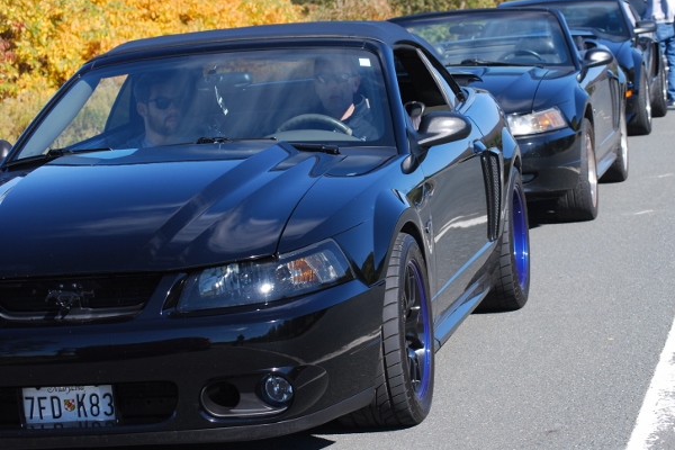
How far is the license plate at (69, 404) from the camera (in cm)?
612.0
